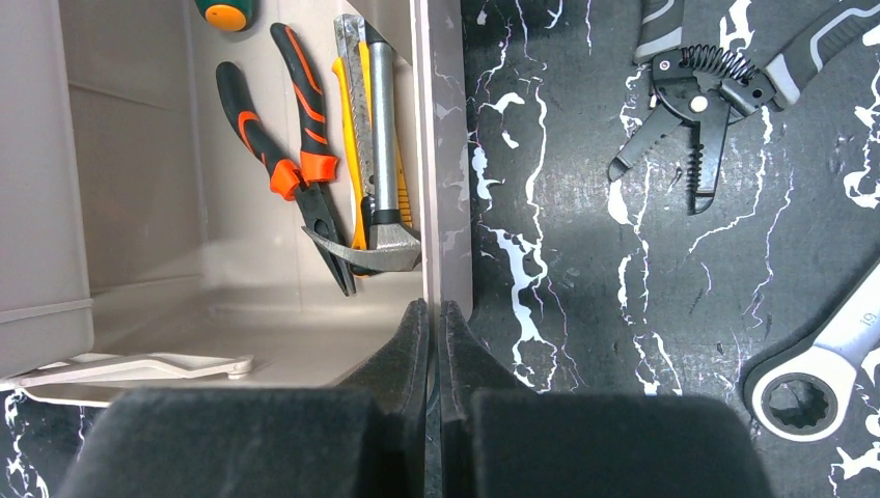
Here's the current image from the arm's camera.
To line the gripper up with the silver ratchet wrench, it needs to move 17.1cm to the right.
Moving straight along its axis, the tool tip reaches the level of the silver ratchet wrench after 0.7cm.
